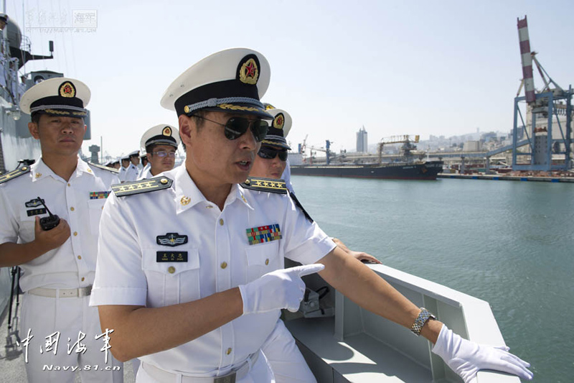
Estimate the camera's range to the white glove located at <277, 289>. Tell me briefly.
Close to 94 cm.
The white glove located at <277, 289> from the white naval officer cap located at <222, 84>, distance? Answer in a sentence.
I get 52 cm.
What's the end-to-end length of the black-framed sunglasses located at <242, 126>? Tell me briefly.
Roughly 17 cm at its longest.
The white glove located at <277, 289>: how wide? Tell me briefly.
Just about 10 cm.
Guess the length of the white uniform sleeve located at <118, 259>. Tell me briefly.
Somewhere around 24 cm.
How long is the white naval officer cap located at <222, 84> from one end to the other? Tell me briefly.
Looks like 28 cm.
